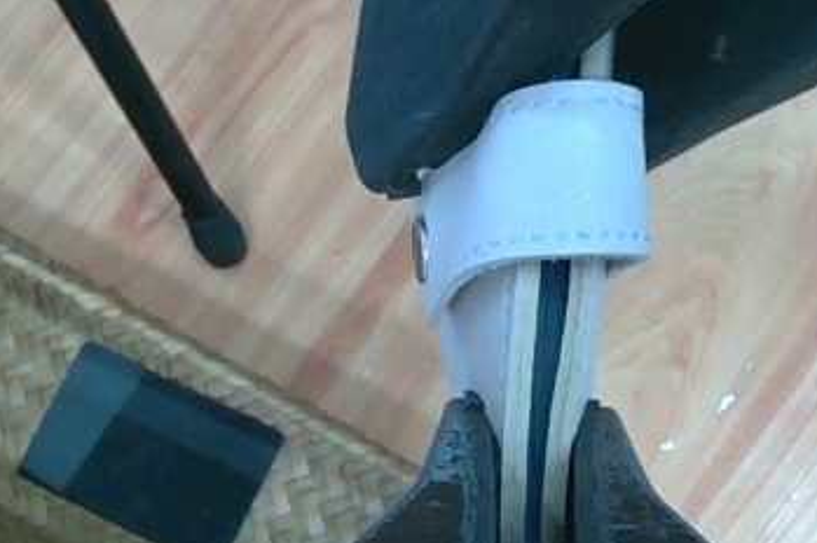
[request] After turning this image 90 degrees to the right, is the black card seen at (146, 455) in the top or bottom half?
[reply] top
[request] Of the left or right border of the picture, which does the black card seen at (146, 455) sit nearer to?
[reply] left
